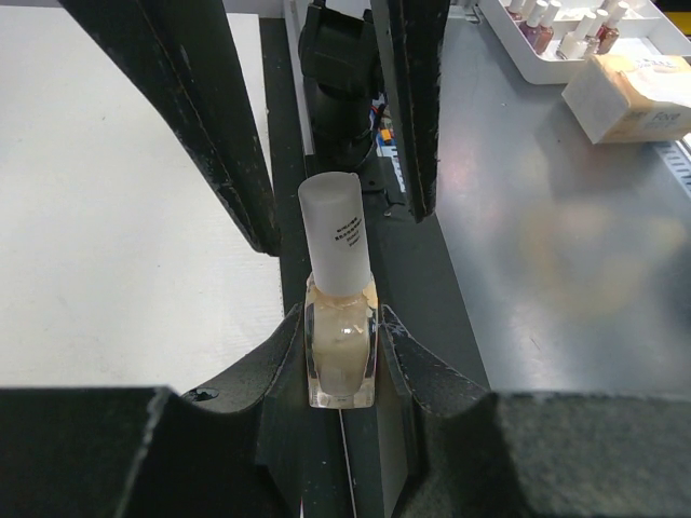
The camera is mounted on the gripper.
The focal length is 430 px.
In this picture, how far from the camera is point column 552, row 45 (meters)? 0.629 meters
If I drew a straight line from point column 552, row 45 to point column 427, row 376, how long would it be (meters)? 0.708 meters
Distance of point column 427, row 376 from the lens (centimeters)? 8.7 centimeters
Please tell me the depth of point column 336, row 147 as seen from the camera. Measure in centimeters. 46.9 centimeters
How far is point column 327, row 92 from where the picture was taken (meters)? 0.423 meters
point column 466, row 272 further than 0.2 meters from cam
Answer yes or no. Yes
